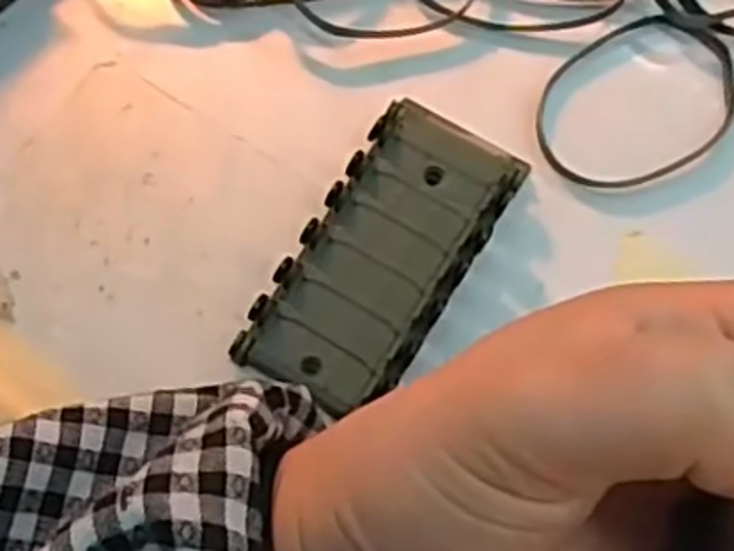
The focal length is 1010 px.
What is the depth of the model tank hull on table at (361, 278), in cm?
28.3
